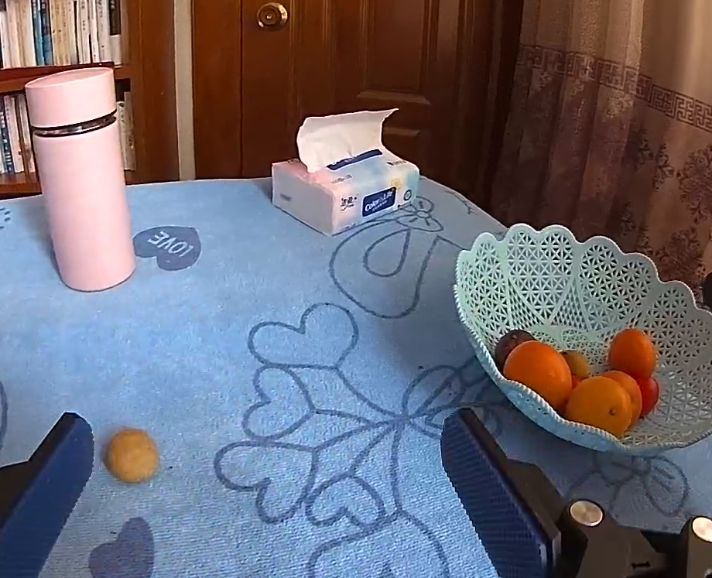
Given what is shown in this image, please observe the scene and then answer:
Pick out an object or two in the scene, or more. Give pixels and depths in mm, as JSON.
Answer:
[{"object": "tissue pack", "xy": [345, 190], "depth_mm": 425}, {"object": "small tan round fruit", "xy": [131, 454], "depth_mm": 194}, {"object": "pink flask", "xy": [81, 175], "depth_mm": 277}]

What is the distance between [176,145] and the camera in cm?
112.5

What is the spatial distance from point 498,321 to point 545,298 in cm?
5.9

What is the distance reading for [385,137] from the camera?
3.903 feet

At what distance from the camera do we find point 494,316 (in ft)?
1.109

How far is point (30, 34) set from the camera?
2.642 feet

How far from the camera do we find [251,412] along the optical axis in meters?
0.252

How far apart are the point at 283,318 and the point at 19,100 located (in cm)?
106.1

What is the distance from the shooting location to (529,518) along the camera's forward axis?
76 millimetres

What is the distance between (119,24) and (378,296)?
917 mm

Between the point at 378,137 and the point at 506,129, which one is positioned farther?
the point at 506,129

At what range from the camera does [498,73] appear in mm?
1109

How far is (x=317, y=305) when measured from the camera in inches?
13.42

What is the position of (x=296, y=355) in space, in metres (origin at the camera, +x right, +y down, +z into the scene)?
(-0.037, 0.042, 0.295)

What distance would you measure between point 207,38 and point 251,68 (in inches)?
5.36

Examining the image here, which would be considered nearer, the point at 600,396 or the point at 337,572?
the point at 337,572

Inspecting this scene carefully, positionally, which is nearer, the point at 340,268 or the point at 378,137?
the point at 340,268

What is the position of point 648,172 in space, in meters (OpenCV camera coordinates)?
(0.589, -0.220, 0.792)
